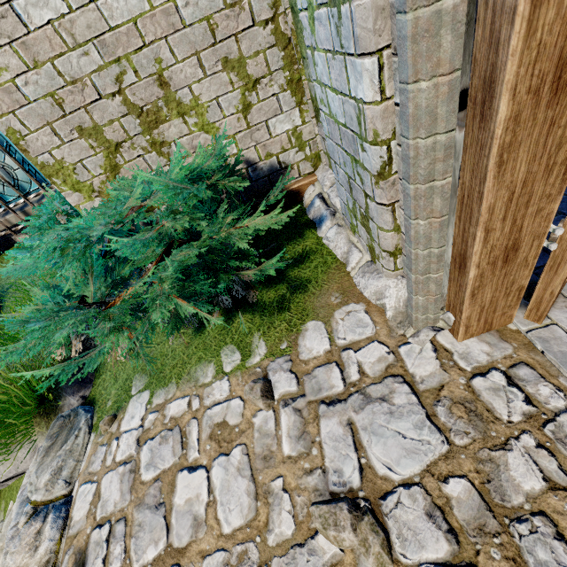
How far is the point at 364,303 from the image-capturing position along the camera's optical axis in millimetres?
2270

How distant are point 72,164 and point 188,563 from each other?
365 centimetres

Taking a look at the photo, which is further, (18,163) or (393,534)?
(18,163)

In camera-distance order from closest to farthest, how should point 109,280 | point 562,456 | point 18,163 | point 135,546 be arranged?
point 562,456
point 135,546
point 109,280
point 18,163

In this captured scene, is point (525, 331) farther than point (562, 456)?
Yes

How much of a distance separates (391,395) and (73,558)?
2492 millimetres

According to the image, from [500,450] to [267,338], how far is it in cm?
162

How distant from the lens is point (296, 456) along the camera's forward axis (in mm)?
1755

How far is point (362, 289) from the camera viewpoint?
233cm

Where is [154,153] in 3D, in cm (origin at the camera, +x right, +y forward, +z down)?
(-142, 313, -143)

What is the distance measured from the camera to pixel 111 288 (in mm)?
2590

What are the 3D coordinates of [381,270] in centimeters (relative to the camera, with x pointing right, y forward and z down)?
(76, 221, -10)

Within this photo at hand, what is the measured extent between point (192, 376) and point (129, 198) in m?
1.70

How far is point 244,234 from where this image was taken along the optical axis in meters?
2.51

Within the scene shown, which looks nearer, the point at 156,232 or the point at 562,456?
the point at 562,456

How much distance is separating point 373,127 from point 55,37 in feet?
9.51

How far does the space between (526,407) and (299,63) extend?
334 centimetres

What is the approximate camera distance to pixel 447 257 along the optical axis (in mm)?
1546

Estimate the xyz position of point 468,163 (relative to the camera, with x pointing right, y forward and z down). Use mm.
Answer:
(724, 1111, -471)

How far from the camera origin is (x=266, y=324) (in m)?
2.52

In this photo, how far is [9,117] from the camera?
2.68 m

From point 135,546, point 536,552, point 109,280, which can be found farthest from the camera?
point 109,280

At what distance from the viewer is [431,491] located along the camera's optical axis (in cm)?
139
